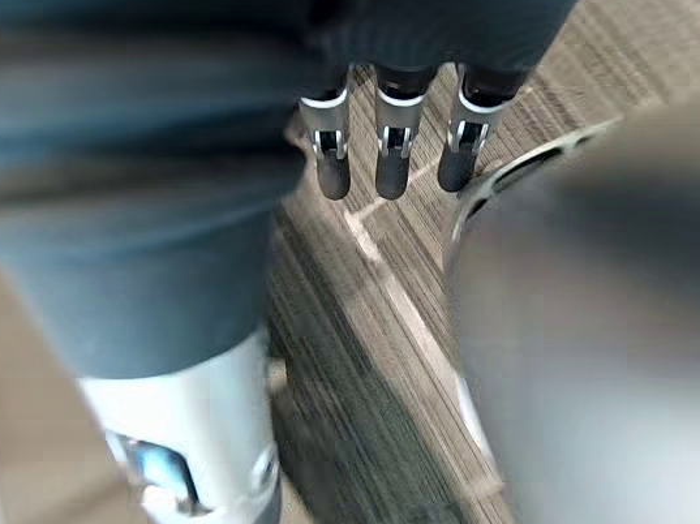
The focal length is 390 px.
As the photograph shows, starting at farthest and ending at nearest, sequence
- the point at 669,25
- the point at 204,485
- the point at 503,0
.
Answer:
the point at 669,25 → the point at 204,485 → the point at 503,0

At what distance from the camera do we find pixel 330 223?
676 millimetres

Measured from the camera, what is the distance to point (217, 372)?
7.9cm

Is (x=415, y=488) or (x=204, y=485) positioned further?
(x=415, y=488)

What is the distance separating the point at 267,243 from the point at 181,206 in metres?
0.02

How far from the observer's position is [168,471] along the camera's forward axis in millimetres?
84

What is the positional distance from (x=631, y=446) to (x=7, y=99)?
0.11 metres

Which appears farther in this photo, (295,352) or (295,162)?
(295,352)

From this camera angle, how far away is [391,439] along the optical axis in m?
0.59

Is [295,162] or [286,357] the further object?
[286,357]

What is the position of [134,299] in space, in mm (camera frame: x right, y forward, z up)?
(-35, 65, -6)

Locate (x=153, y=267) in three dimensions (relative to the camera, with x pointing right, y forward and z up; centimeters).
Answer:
(-3.1, 6.3, -0.1)

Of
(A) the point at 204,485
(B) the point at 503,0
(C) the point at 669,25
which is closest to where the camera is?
(B) the point at 503,0

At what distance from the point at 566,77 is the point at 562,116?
5.7 cm

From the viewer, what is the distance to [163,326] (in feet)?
0.23

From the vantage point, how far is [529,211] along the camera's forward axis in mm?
115

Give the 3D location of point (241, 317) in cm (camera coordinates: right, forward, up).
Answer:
(-2.1, 7.7, -1.1)

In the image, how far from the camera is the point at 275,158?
6.5cm

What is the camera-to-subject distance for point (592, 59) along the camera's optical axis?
55.5 centimetres

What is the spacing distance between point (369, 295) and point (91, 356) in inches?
22.51

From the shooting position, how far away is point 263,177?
6.4cm

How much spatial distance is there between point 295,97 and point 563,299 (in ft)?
0.25

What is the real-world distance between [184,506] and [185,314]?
5.1cm
